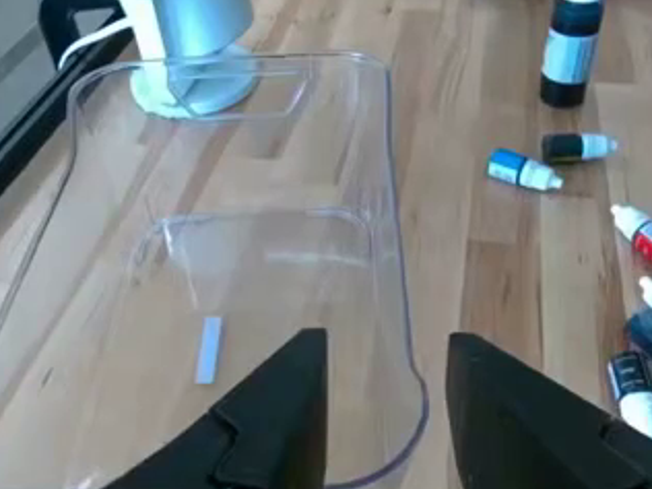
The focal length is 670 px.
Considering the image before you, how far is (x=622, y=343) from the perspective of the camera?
0.347 m

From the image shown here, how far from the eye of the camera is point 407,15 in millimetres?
629

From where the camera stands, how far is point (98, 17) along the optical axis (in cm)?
63.6

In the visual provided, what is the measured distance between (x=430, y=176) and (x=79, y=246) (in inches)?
9.27

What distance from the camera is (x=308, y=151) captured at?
0.485 meters

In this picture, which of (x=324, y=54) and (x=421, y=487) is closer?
(x=421, y=487)

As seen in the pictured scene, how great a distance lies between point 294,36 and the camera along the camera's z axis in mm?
613

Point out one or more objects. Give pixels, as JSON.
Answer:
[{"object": "clear tray", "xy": [232, 265]}]

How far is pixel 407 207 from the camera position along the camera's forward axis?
43.6 cm

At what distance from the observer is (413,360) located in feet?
1.143

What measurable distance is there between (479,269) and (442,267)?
2.2 cm

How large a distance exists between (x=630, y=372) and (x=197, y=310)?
231 mm

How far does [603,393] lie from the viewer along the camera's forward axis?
0.326m

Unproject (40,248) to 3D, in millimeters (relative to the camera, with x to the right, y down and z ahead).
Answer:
(-183, 3, 432)

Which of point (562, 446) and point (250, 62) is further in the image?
point (250, 62)

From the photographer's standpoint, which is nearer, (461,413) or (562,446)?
(562,446)

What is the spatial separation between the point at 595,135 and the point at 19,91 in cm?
220.8

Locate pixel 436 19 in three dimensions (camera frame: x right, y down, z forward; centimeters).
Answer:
(10.3, -20.8, 61.8)
